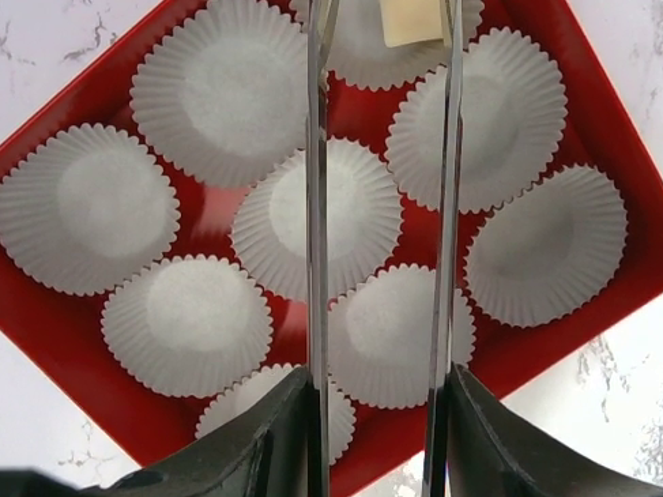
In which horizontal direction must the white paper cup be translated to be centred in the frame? Right
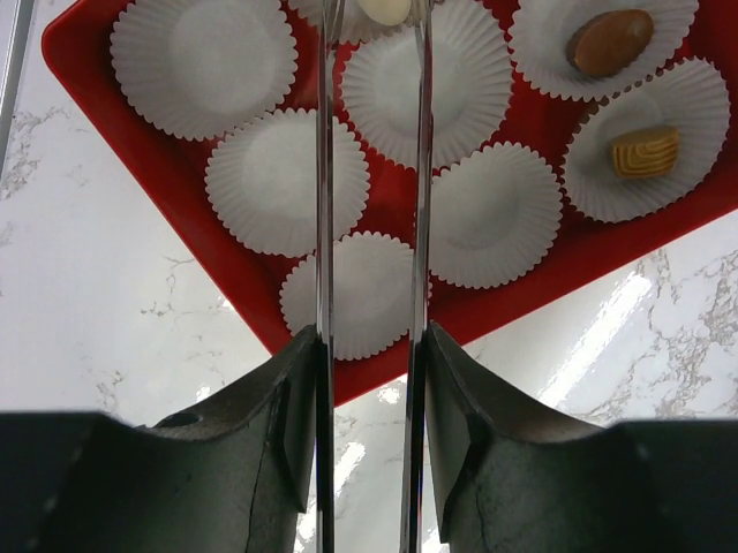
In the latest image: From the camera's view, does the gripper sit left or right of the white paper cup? Left
